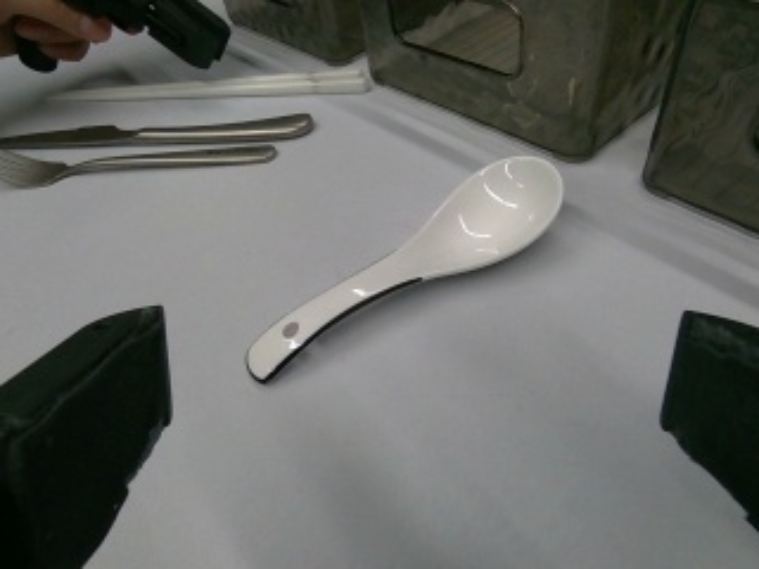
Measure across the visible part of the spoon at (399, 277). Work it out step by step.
Actual size ≈ 13.3 cm
Opposite edges: (252, 375), (556, 173)
Size in pixels = √((556 - 252)² + (375 - 173)²) = 365 px
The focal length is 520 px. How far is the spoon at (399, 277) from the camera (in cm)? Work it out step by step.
Depth = focal length · actual size / size in pixels = 520 · 13.3 / 365 = 18.9 cm
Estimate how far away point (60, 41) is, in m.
0.330
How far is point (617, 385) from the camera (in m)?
0.155
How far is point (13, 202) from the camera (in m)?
0.293
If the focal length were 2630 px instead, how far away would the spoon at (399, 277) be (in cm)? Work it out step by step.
Depth = focal length · actual size / size in pixels = 2630 · 13.3 / 365 = 95.8 cm
